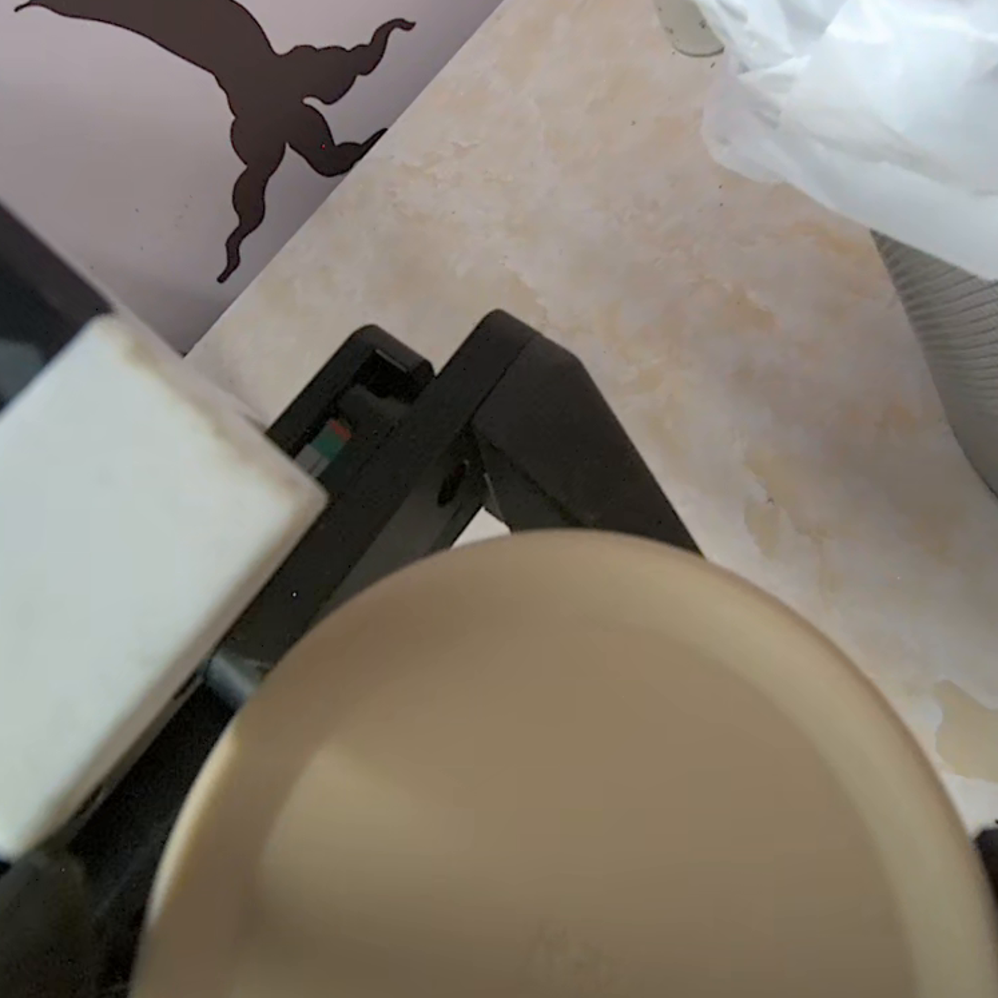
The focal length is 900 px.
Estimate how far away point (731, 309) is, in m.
0.468
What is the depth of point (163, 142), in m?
0.669
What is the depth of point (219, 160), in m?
0.699
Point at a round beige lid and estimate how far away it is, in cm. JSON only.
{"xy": [573, 938], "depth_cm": 8.2}
